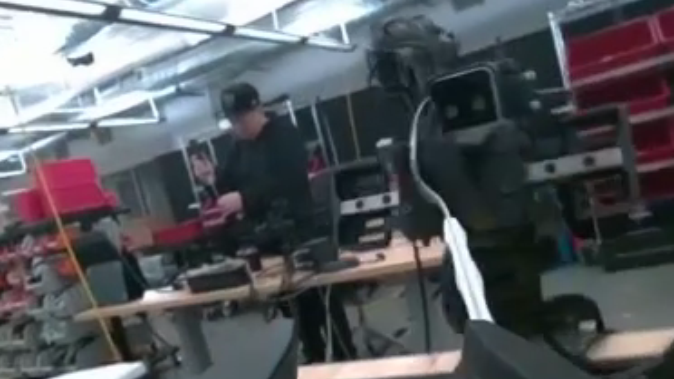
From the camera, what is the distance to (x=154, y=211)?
5.304 m

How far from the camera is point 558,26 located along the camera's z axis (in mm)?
3881

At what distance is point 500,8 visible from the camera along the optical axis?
14.930 ft

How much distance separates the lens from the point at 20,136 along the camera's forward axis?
521.0 cm

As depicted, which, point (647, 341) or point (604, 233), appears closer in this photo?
point (647, 341)

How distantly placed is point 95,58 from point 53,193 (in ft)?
8.974

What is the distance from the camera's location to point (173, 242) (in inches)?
204.67

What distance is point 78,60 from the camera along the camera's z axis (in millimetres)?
4954

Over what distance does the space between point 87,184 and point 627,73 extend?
307.3cm

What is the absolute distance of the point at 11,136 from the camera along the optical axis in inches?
204.70

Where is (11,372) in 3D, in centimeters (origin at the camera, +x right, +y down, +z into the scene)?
(-167.7, 94.2, 290.8)

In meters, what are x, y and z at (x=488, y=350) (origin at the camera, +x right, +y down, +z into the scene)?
(0.024, 0.026, 0.091)

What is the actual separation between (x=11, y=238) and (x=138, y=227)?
246.1cm

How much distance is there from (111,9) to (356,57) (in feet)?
6.791

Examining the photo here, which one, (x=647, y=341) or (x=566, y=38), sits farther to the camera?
(x=566, y=38)

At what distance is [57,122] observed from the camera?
5261 millimetres

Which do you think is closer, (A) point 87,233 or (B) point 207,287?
(B) point 207,287

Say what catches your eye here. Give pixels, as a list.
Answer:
- person (263, 185)
